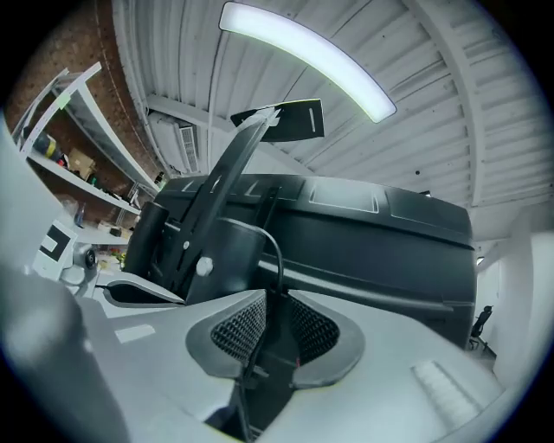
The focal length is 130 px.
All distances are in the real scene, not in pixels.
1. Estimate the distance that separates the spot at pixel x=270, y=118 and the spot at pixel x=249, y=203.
about 186mm
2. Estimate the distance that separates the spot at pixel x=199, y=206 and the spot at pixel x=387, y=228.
about 303mm
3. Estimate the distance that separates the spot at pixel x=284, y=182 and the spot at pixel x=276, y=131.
about 161mm
